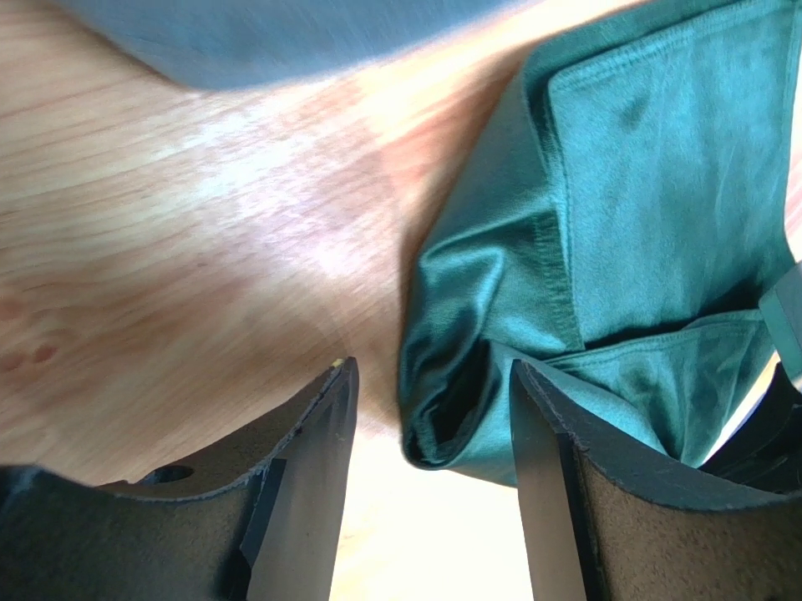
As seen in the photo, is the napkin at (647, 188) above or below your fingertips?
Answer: In the photo, the napkin at (647, 188) is above the fingertips.
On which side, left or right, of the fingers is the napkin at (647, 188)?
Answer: Confirmed: right.
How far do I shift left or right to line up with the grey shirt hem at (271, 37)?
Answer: Best guess: 3.7 cm to the left.
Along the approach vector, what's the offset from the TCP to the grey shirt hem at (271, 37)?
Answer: Roughly 4.2 cm.
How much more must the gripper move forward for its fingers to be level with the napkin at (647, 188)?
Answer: Close to 10.1 cm.
